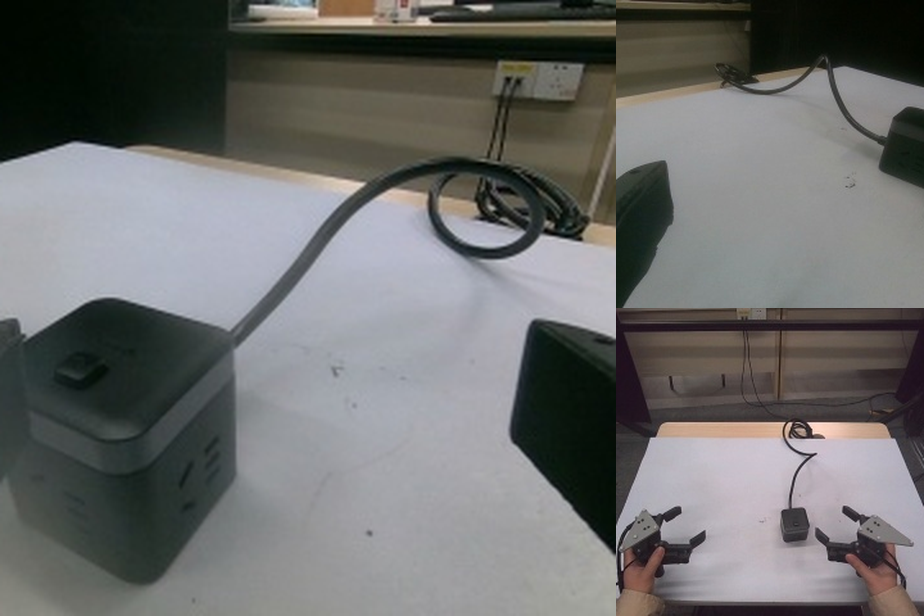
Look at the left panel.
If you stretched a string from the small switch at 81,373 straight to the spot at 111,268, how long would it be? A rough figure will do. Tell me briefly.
Straight-line distance, the small switch at 81,373 to the spot at 111,268: 21 centimetres.

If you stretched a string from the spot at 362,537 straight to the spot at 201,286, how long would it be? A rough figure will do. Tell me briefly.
Straight-line distance, the spot at 362,537 to the spot at 201,286: 18 centimetres.

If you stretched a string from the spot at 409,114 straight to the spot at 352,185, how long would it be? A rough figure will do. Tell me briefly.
Straight-line distance, the spot at 409,114 to the spot at 352,185: 96 centimetres.

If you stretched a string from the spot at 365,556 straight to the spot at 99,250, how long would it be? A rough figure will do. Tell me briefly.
Straight-line distance, the spot at 365,556 to the spot at 99,250: 27 centimetres.

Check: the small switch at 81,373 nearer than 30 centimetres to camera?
yep

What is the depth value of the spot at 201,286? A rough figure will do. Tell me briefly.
The distance between the lens and the spot at 201,286 is 32 centimetres.

